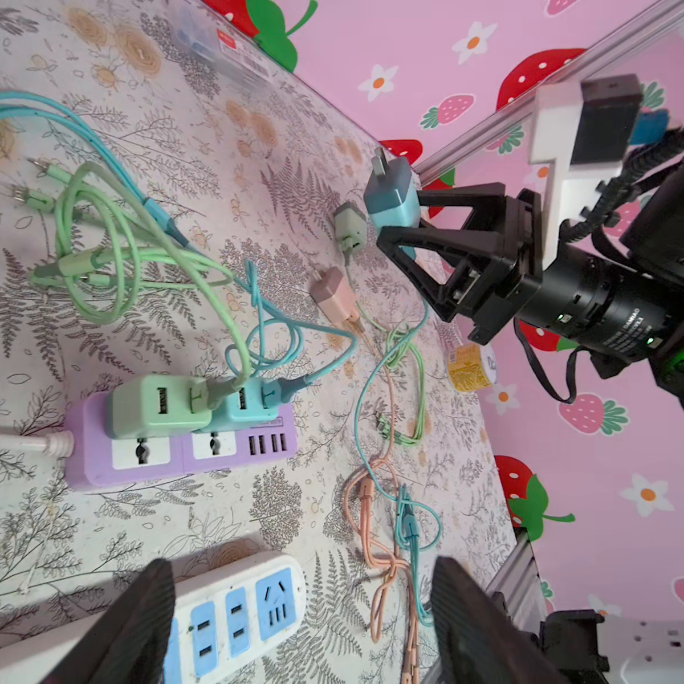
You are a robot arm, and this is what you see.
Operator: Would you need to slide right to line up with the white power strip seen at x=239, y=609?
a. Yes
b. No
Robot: b
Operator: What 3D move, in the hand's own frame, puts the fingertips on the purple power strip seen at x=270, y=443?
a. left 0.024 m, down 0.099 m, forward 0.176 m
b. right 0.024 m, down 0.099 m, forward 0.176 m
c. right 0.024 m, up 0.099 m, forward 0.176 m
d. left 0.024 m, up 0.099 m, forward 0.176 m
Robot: a
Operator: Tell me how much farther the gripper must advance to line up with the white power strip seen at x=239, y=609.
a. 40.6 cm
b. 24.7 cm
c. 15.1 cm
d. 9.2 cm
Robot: d
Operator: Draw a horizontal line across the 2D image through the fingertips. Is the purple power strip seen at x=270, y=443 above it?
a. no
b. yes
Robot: b
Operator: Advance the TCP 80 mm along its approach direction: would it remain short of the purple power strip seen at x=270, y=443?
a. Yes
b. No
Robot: a
